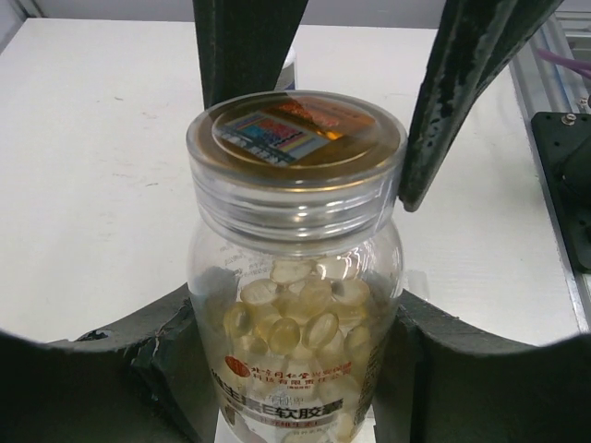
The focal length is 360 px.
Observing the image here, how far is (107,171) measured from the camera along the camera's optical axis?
404 millimetres

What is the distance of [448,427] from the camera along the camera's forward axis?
0.209ft

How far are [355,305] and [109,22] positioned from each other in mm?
642

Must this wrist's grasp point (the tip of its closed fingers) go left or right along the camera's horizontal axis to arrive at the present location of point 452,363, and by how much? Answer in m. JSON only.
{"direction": "right", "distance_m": 0.024}

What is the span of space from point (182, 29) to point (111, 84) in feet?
0.447

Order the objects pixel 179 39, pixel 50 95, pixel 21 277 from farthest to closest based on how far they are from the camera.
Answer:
pixel 179 39 → pixel 50 95 → pixel 21 277

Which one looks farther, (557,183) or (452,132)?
(557,183)

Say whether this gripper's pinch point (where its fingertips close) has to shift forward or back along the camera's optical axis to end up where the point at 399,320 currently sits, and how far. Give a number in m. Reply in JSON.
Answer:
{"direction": "back", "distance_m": 0.063}

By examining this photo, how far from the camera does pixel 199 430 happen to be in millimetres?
99

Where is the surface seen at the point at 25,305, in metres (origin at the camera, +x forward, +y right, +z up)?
(0.333, -0.252, -0.074)

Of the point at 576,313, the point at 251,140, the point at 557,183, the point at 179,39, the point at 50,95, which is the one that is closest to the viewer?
the point at 251,140

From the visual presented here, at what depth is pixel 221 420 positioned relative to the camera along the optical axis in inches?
11.12

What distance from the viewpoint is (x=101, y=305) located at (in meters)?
0.330

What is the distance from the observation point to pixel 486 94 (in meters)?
0.442

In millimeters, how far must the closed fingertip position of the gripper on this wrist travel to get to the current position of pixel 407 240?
229

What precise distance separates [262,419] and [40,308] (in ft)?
1.104

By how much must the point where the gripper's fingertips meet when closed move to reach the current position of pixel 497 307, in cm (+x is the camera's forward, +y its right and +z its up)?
(16.8, 17.8, -5.5)

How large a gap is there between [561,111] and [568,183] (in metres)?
0.124

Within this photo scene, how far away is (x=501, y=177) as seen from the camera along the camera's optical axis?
0.383 metres

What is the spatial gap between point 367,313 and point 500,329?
29.5cm

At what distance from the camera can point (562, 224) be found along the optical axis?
1.152ft

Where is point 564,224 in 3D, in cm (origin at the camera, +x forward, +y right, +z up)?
(34.9, 26.2, 0.0)

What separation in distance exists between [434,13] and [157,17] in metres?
0.429

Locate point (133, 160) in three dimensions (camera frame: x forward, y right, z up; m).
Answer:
(0.411, -0.185, 0.074)

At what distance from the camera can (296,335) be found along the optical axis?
6.8 cm

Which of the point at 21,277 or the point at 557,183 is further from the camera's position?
the point at 557,183
